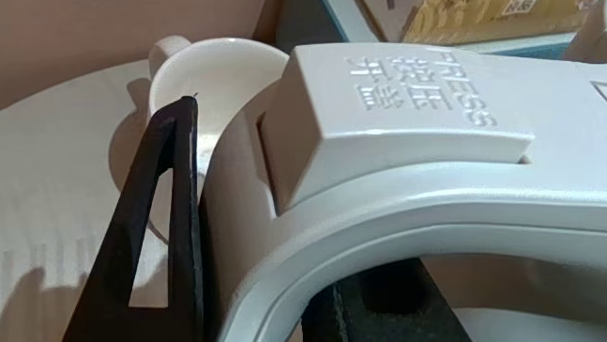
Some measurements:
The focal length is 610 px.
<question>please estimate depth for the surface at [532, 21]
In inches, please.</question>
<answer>15.6 in</answer>
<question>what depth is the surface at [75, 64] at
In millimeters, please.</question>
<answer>431 mm</answer>
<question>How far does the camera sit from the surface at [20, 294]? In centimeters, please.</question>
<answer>33.4 cm</answer>
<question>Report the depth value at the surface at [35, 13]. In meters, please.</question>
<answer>0.377 m</answer>
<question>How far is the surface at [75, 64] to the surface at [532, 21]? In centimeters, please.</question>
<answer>30.4 cm</answer>
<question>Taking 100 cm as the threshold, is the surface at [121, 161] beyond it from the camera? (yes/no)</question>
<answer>no</answer>
